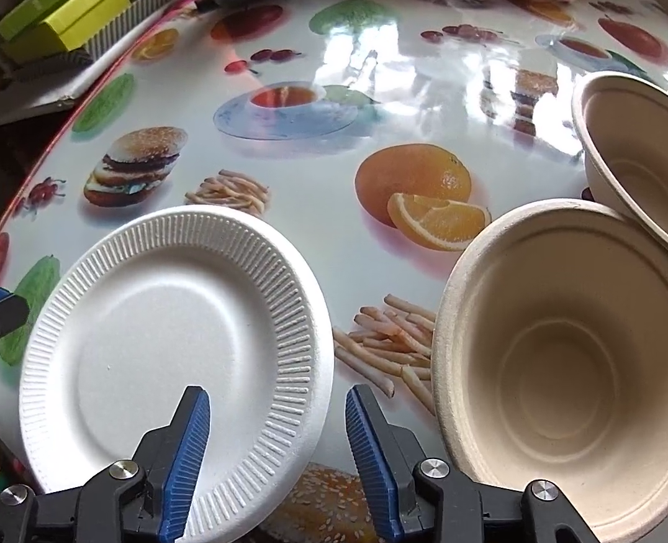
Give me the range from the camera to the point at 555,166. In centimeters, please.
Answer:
The depth of the point at 555,166 is 19.8 centimeters.
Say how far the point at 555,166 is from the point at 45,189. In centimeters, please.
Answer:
The actual distance between the point at 555,166 and the point at 45,189 is close to 41.3 centimeters.
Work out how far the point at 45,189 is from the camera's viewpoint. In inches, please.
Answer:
The point at 45,189 has a depth from the camera of 11.0 inches.
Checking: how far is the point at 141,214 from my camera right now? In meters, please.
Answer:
The estimated depth of the point at 141,214 from the camera is 0.234 meters.
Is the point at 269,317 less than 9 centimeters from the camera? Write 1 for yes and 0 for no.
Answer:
0
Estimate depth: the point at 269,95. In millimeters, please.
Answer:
The camera sees the point at 269,95 at a depth of 267 millimeters.
